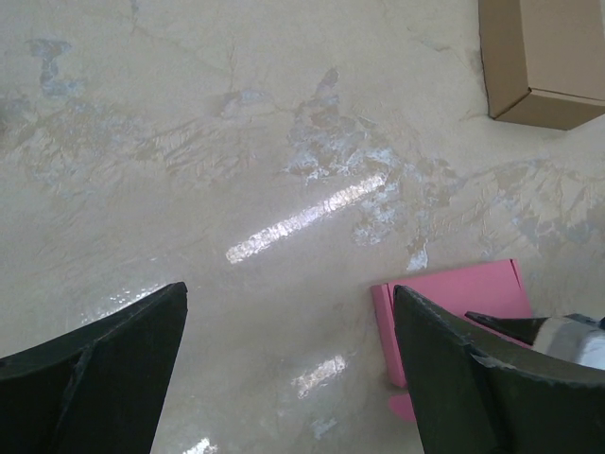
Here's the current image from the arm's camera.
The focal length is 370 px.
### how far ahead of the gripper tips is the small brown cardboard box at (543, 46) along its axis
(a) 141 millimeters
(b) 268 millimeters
(b) 268 millimeters

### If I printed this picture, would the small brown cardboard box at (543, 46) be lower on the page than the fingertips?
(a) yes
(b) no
(b) no

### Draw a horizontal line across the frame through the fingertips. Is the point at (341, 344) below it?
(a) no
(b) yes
(b) yes

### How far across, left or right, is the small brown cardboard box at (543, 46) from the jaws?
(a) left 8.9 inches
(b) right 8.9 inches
(b) right 8.9 inches

